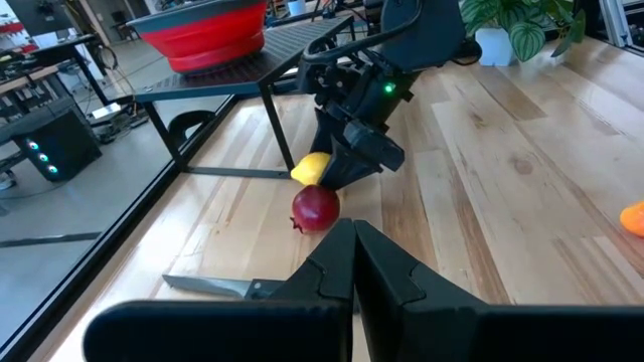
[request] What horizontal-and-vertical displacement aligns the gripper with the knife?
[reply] 7 cm to the left, then 13 cm down.
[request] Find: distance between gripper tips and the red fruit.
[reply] ~21 cm.
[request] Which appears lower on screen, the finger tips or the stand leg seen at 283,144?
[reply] The finger tips.
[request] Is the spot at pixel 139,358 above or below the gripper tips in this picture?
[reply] Below.
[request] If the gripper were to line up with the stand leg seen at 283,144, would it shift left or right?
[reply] Left.
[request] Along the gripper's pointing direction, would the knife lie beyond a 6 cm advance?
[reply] Yes.
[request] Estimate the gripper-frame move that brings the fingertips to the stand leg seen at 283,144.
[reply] 6 cm to the left, then 4 cm down, then 31 cm forward.
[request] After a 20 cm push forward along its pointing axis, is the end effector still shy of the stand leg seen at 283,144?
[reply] Yes.
